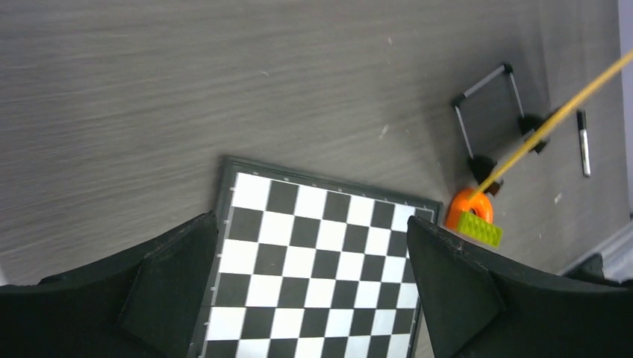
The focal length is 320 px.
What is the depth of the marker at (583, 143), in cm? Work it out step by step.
True size ~ 14.4 cm
Opposite edges: (580, 109), (587, 177)
Size in the image = sqrt((587 - 580)**2 + (177 - 109)**2) = 68 px
Depth = focal length * true size / size in the image = 320 * 14.4 / 68 = 67.8 cm
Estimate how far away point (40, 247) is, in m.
0.29
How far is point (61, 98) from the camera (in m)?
0.29
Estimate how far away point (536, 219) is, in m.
0.61
